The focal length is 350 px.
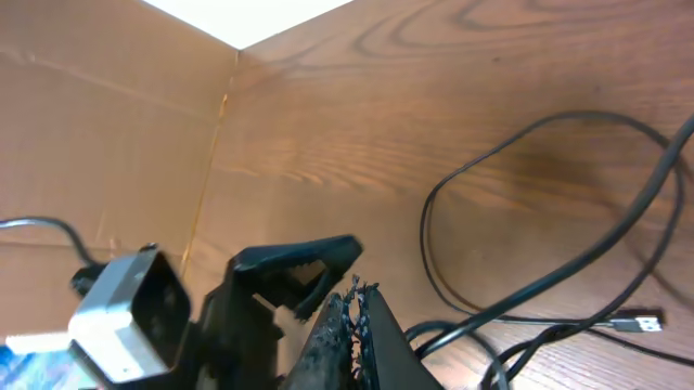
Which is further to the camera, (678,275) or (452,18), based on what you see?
(452,18)

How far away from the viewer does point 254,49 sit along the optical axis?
36.08 inches

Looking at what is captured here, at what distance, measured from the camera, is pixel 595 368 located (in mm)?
294

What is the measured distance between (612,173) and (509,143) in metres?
0.101

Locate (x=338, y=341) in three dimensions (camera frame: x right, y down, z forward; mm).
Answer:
(-1, 30, 70)

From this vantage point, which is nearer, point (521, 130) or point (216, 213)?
point (521, 130)

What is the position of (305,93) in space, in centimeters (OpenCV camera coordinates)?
(-7.6, -19.8, 69.8)

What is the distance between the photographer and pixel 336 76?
0.634 metres

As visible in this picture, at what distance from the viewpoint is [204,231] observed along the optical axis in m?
0.914

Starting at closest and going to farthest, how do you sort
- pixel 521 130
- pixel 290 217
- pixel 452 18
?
1. pixel 521 130
2. pixel 452 18
3. pixel 290 217

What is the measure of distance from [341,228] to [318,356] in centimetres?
48.6

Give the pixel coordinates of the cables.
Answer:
(426, 226)

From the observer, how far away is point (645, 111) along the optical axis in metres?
0.303

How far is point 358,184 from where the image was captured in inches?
21.32

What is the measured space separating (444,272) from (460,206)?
80 mm

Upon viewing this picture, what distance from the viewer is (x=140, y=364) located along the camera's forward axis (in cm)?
15.0

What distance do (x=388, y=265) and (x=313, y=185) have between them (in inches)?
8.55

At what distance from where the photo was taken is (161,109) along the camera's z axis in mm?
879
